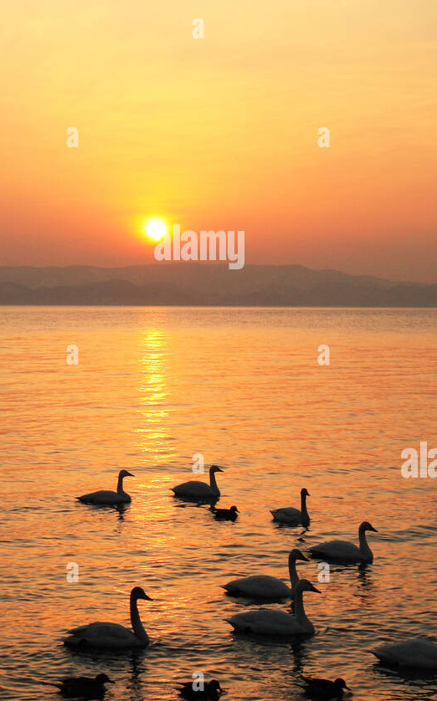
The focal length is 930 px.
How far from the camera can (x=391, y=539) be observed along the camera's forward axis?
2928 cm

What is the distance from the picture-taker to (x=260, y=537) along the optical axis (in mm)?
29319

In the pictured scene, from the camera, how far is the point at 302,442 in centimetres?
4795

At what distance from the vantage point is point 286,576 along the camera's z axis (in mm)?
24841

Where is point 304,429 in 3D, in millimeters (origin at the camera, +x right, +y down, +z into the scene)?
(4833, 4461, 52829)

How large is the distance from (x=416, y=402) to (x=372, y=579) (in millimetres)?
43599

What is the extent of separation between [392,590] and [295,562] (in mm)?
2845

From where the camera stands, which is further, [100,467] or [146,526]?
[100,467]

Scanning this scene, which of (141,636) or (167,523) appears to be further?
(167,523)

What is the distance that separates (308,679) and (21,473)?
24.0 metres

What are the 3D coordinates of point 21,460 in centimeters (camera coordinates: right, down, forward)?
(-897, 501, 4236)

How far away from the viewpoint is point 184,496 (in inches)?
1368

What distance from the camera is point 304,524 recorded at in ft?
100

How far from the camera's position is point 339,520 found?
31.4 m

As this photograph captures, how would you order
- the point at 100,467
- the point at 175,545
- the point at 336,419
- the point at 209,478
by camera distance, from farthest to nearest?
the point at 336,419 > the point at 100,467 > the point at 209,478 > the point at 175,545

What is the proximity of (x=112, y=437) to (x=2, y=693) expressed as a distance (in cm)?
3254

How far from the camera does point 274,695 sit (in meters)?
17.6

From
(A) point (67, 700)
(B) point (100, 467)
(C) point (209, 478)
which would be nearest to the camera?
(A) point (67, 700)

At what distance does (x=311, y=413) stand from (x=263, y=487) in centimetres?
2382

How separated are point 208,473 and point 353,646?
18725 millimetres

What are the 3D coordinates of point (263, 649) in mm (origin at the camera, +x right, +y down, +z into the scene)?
(935, 6279, 19975)

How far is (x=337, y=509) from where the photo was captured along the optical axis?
108ft

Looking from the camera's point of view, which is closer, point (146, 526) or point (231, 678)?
point (231, 678)
